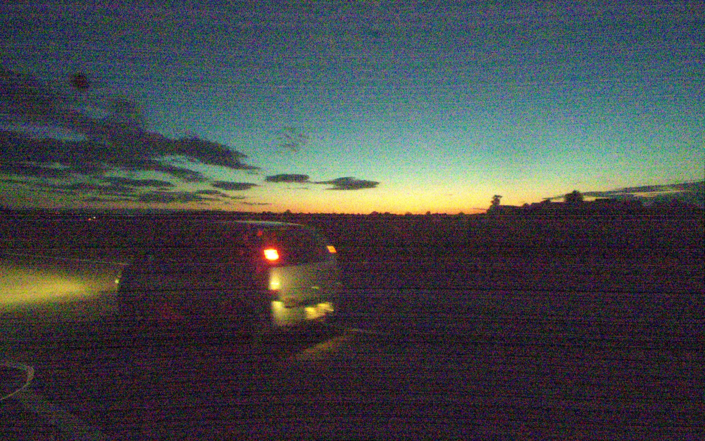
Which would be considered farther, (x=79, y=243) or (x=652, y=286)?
(x=79, y=243)

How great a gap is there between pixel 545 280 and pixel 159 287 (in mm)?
10187

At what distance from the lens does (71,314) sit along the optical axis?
21.4ft

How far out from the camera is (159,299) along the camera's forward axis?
5.35 m

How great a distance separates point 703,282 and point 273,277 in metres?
11.3

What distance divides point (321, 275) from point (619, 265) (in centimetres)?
1177

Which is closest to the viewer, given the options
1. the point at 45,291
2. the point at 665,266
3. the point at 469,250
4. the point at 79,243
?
the point at 45,291

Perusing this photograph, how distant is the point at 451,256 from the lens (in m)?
13.0

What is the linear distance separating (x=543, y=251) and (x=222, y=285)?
48.1 ft

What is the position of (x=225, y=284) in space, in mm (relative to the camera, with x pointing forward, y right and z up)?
(4579, -1619, -706)

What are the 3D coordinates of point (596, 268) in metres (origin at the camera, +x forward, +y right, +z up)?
(11.87, 8.02, -1.30)

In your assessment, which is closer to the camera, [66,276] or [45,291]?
[45,291]

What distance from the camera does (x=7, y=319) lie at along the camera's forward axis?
613 centimetres

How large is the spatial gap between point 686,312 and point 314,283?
283 inches

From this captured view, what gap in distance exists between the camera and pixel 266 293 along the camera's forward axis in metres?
4.19

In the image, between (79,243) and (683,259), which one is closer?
(683,259)

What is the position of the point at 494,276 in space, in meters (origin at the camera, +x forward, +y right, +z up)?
(11.61, 4.56, -1.54)

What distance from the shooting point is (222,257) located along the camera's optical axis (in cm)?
522

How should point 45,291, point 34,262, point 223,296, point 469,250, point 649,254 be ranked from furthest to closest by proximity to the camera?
point 34,262 > point 469,250 > point 649,254 > point 45,291 > point 223,296

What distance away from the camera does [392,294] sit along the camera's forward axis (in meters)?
8.56

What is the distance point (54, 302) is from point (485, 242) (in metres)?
14.8

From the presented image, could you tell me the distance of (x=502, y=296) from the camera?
328 inches

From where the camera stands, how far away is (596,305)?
7225 mm
